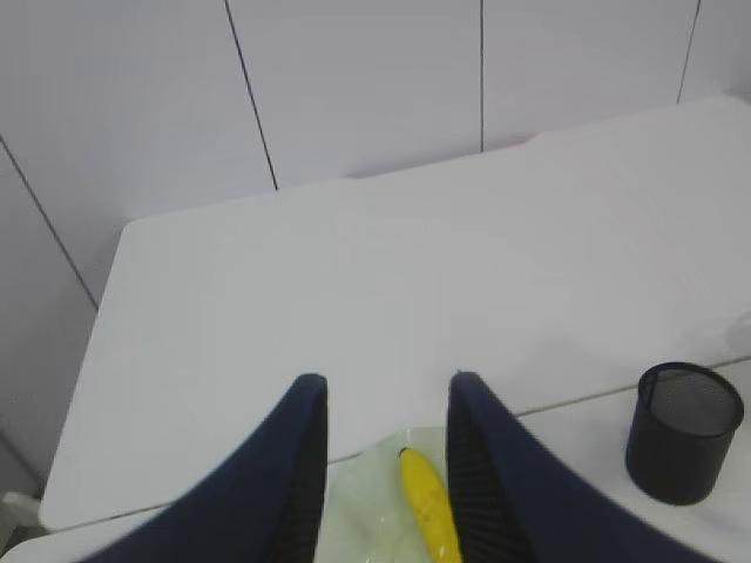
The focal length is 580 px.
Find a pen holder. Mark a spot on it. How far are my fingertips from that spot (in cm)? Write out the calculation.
Where the fingertips would meet: at (387, 413), depth: about 12.0 cm
Pen holder: at (685, 433), depth: about 47.3 cm
Ahead = object depth - fingertip depth = 47.3 - 12.0 = 35.3 cm
Right of the fingertips: about 24.8 cm
Down from the fingertips: about 10.8 cm
Distance = sqrt(ahead^2 + right^2 + down^2) = sqrt(35.3^2 + 24.8^2 + 10.8^2) = 44.5 cm
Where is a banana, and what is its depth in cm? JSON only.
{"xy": [428, 504], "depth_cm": 51.6}
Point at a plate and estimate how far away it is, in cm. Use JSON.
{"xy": [377, 500], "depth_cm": 54.4}
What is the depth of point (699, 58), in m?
1.078
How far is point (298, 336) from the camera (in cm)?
76.7
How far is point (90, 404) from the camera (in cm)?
72.0
